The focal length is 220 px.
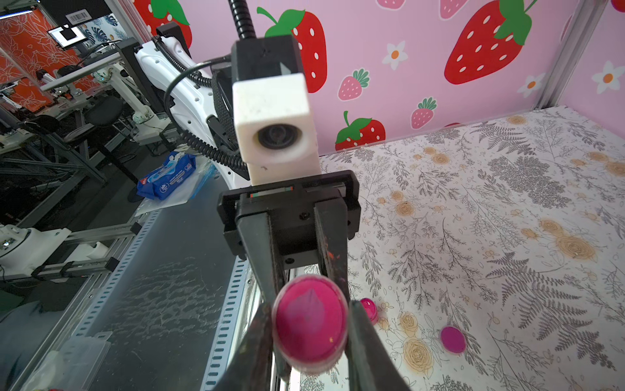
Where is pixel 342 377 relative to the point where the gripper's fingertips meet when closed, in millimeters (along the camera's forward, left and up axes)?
(226, -49, -203)

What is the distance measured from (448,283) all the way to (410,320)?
0.084 m

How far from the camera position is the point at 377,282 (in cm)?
38.6

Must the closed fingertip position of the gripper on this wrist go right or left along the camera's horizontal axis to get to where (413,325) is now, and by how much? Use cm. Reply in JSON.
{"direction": "right", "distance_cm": 15.9}

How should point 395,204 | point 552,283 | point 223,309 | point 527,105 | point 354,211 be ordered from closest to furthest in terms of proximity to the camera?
point 354,211 → point 552,283 → point 223,309 → point 395,204 → point 527,105

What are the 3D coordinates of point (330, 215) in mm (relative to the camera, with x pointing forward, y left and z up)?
(146, -14, -14)

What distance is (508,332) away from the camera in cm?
29.9

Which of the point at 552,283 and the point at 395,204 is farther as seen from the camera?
the point at 395,204

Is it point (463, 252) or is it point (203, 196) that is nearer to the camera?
point (463, 252)

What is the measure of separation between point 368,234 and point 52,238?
3.076 ft

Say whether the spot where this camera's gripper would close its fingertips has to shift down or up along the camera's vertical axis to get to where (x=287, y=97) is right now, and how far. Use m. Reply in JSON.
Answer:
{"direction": "up", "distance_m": 0.088}

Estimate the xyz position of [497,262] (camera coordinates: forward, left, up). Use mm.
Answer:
(352, -304, -105)

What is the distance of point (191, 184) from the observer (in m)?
0.695

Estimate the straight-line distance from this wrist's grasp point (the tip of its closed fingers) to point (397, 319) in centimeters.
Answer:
31.7

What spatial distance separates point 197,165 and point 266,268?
0.737 meters

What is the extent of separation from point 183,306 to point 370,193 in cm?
46.2

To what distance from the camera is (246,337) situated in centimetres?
7.5

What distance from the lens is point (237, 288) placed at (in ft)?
1.456

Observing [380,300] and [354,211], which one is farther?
[380,300]

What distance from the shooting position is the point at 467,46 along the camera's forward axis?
1.800 feet

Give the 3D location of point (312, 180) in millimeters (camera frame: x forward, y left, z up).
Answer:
(148, -2, 7)

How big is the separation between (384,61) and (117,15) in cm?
63.6

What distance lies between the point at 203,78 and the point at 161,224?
0.463 meters

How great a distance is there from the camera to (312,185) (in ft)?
0.491

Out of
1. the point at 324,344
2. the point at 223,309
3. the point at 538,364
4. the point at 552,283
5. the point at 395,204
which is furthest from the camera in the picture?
the point at 395,204

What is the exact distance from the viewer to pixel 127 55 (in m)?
0.338

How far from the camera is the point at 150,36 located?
1.796ft
